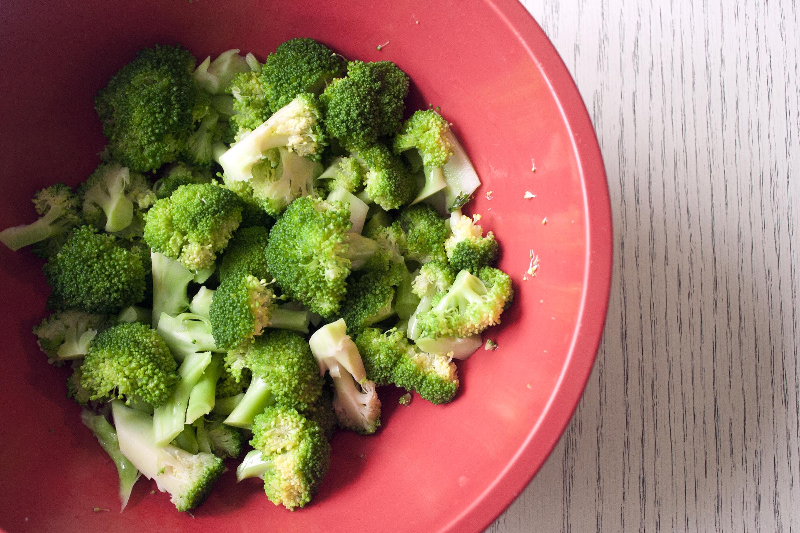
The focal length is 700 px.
Input: Camera-to-broccoli stem slice at x=113, y=453 range?
Output: 12.4 inches
Input: Range to the point at x=141, y=124?
Output: 12.5 inches
Input: From where this photo was taken, how far away is the broccoli at x=150, y=108?
Output: 12.5 inches
Input: how far away is the chopped broccoli piece at x=130, y=365 from the camera in this shot
Output: 11.8 inches
Input: how far away is the point at x=795, y=341 from the camera in this shot
Output: 15.0 inches
Input: distance from camera to the point at x=659, y=82?
Output: 15.2 inches
Input: What's the depth of the point at x=273, y=149 in this frame?
Output: 12.5 inches
Input: Let me check the distance from the broccoli stem slice at x=113, y=453 to the chopped broccoli piece at x=130, y=365.
Output: 1.8 inches
